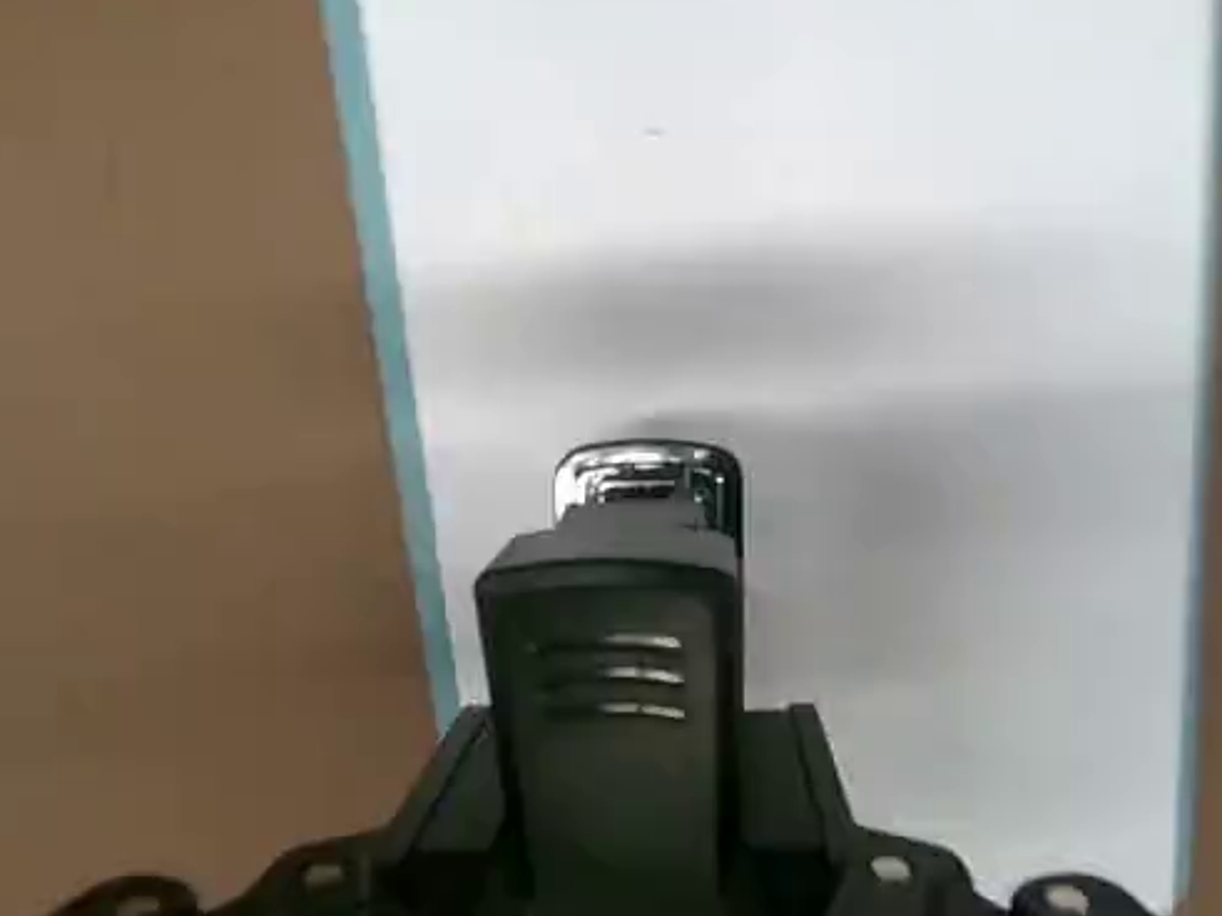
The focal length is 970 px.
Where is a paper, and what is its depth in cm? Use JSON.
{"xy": [847, 215], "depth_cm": 24.9}
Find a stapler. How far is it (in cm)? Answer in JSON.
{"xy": [623, 688], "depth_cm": 11.1}
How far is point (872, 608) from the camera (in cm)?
27.5
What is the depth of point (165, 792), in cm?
29.1
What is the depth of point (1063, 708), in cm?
28.2
